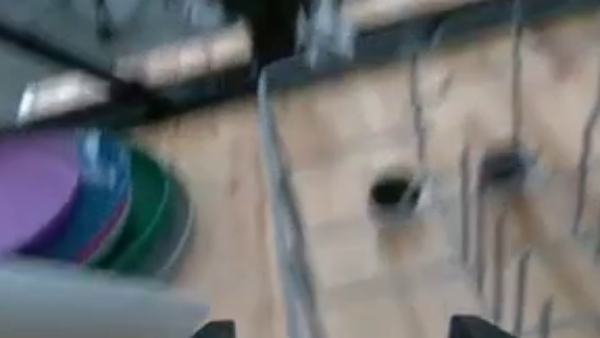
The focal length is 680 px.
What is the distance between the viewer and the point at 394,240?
1.826 ft

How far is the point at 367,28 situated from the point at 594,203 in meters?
0.389

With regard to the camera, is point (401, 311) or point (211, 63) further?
point (211, 63)

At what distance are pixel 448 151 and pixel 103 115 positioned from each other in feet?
1.371

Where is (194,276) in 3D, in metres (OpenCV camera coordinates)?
(-0.090, 0.092, 0.575)

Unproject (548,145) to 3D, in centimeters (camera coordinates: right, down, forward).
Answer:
(21.8, -2.0, 60.8)

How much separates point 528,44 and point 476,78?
0.078 metres

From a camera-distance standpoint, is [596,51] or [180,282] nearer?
[180,282]

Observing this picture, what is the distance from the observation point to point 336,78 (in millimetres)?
790

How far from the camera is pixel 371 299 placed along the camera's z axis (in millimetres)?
511

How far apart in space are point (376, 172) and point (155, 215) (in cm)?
20.5

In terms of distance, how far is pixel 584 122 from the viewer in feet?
2.044

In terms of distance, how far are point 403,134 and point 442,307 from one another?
0.227 metres

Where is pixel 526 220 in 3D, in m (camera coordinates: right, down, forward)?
(0.178, 0.041, 0.541)

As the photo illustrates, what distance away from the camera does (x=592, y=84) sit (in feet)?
2.189

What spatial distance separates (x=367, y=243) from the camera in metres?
0.561

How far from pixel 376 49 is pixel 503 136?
0.712 ft

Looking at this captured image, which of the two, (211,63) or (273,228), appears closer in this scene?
(273,228)

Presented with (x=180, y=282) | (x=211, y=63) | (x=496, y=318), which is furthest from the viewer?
(x=211, y=63)

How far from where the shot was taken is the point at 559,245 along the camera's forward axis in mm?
512

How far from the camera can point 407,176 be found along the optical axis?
0.608m

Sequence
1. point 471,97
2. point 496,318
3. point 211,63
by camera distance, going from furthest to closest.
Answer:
point 211,63, point 471,97, point 496,318

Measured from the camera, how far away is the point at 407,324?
0.483 meters
